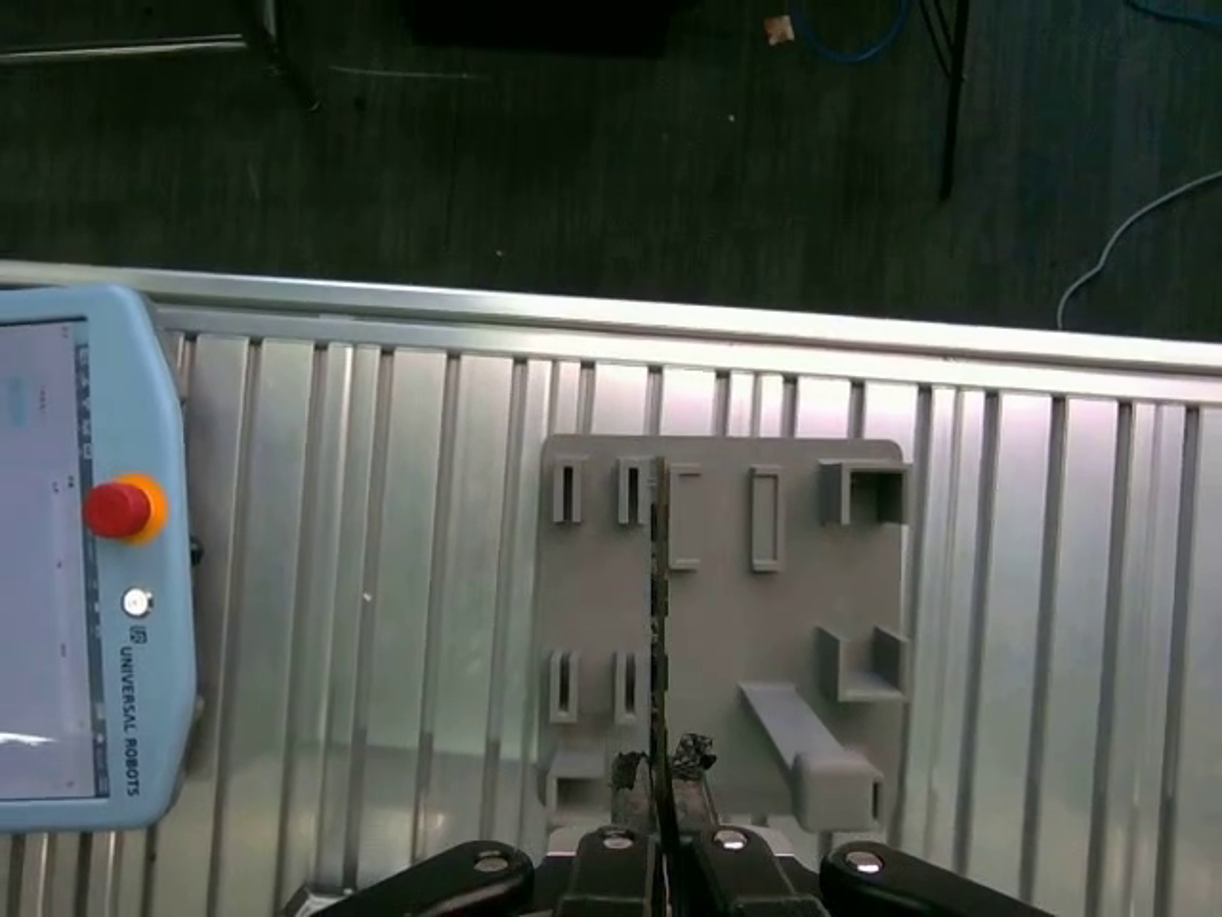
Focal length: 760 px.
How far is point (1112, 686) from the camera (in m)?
0.439
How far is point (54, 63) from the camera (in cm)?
128.3
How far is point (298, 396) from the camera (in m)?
0.443
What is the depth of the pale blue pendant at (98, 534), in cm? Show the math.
True size ≈ 29.2 cm
Endpoints: (98, 285), (98, 831)
Size in the image = 831 − 285 = 546 px
Distance = focal length × true size ÷ size in the image = 760 × 29.2 ÷ 546 = 40.6 cm
